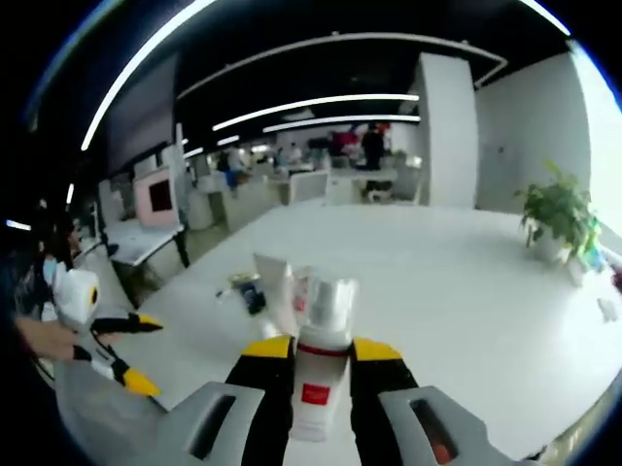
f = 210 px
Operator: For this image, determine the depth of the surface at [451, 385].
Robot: The camera is 209 millimetres from the surface at [451, 385].
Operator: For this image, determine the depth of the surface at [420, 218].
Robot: The camera is 876 millimetres from the surface at [420, 218].
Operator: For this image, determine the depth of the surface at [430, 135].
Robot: The camera is 2173 millimetres from the surface at [430, 135].
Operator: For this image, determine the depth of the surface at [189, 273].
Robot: The camera is 598 millimetres from the surface at [189, 273].
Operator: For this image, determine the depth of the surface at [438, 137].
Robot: The camera is 2137 millimetres from the surface at [438, 137].
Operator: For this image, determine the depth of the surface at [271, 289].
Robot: The camera is 263 millimetres from the surface at [271, 289].
